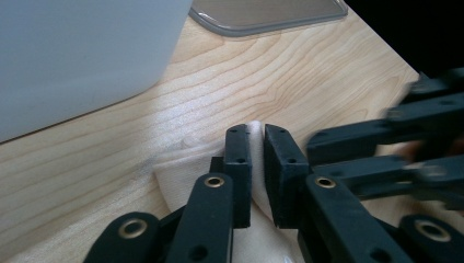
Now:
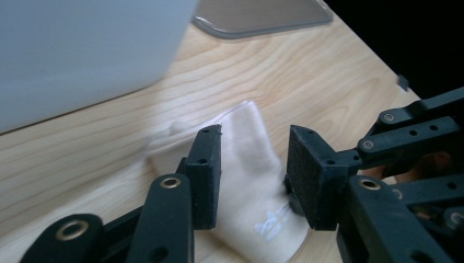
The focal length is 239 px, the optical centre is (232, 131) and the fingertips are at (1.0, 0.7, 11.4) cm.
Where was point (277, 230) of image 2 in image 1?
out of view
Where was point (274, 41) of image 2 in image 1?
[284, 37]
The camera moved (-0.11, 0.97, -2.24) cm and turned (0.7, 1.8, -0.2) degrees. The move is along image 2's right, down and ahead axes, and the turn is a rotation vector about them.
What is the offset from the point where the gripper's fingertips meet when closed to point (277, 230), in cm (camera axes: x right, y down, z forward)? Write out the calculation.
Match in image 1: out of view, so can't triangulate
Estimated depth ~ 9.7 cm
Right of the camera = (x - centre x) * depth / focal length = (277 - 232) * 9.7 / 239 = 1.8 cm
Down from the camera = (y - centre y) * depth / focal length = (230 - 131) * 9.7 / 239 = 4.0 cm
Offset = (right, down, depth) - fingertips = (1.8, 4.0, 9.7) - (1.0, 0.7, 11.4) = (0.8, 3.3, -1.7) cm
Would closing now pinch that exact spot? no
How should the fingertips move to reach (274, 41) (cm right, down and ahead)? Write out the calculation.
Match in image 1: (284, 37)
Lens distortion: small
With the camera's turn undone = (284, 37) rotated by (-0.7, -1.8, 0.2) degrees = (276, 41)
Shift in x = 276 - 274 = 2 px, too small to triangulate
Estimated depth ~ 27.4 cm
Right of the camera ~ 4.8 cm
Down from the camera ~ -10.5 cm
Offset = (right, down, depth) - fingertips = (4.8, -10.5, 27.4) - (1.0, 0.7, 11.4) = (3.8, -11.2, 16.0) cm
Would closing now pinch that exact spot? no
